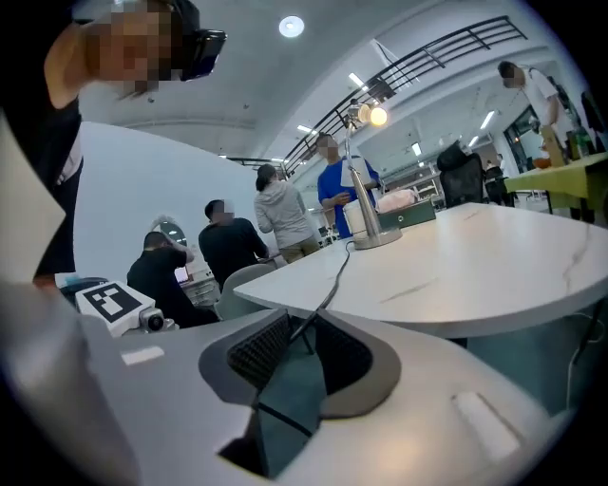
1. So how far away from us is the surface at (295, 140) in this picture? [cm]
It's roughly 570 cm from the lens.
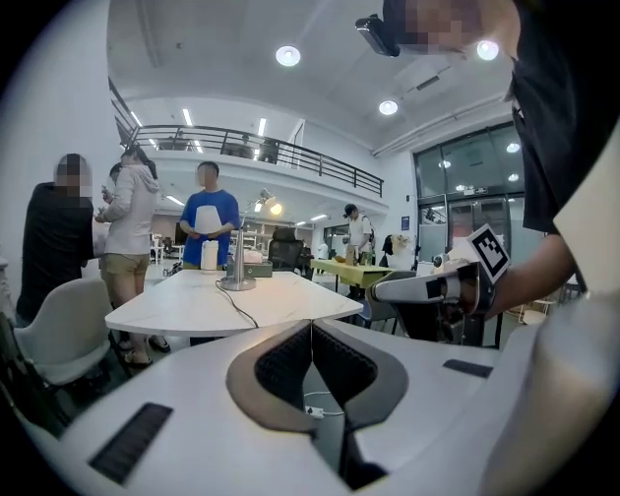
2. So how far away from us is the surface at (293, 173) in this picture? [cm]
It's roughly 327 cm from the lens.
